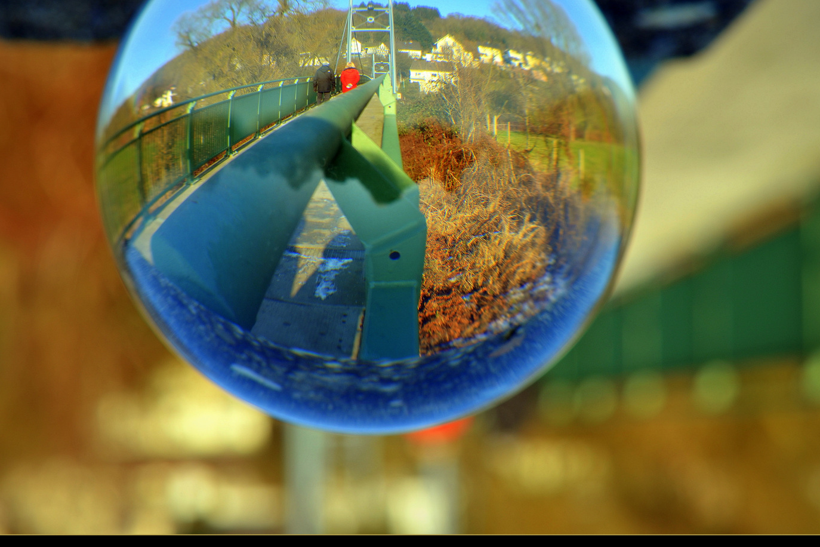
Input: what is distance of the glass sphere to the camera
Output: The glass sphere sits about 12.9 centimetres away.
